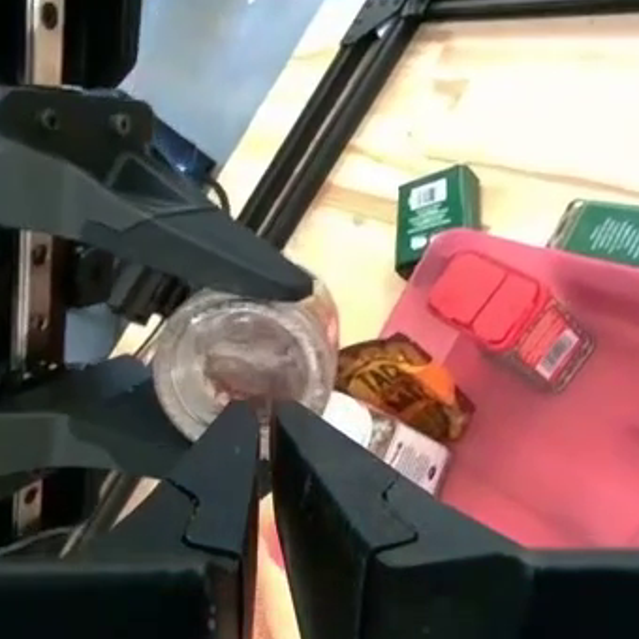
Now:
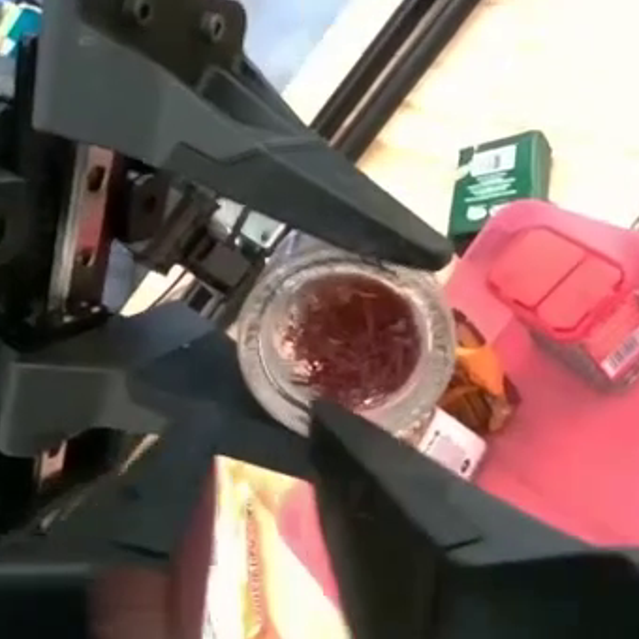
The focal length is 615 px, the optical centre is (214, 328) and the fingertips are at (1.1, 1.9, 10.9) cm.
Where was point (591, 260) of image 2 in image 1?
[511, 277]
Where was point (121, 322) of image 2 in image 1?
[80, 375]
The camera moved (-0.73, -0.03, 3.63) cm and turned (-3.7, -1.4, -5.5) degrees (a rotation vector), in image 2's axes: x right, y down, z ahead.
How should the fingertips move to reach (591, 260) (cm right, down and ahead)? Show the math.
Same point in image 1: (511, 277)
Lens distortion: small
With the camera's turn undone = (511, 277) rotated by (3.7, 1.4, 5.5) degrees = (537, 266)
Shift in x = 537 - 591 = -54 px
Pixels from centre = 537 - 214 = 323 px
Depth = (focal length · move right - pixels from centre · move ahead) / shift = (615 · (-0.73) - 323 · 3.63) / (-54) = (-448.95 - 1172.49) / (-54) = -1621.44 / (-54) = 30.0 cm
Right of the camera ≈ 18.6 cm
Down from the camera ≈ -3.4 cm
Offset = (right, down, depth) - fingertips = (18.6, -3.4, 30.0) - (1.1, 1.9, 10.9) = (17.5, -5.3, 19.1) cm
If I closed now, would that point be between the fingertips? no
